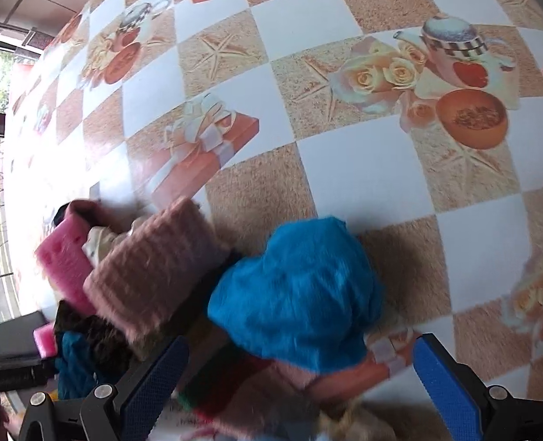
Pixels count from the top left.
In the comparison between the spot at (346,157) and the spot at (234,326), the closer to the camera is the spot at (234,326).
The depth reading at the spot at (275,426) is 129 millimeters.
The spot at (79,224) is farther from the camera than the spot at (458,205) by 35 millimeters.
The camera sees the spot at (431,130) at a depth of 132 millimeters.
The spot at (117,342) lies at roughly 152 millimeters from the camera.
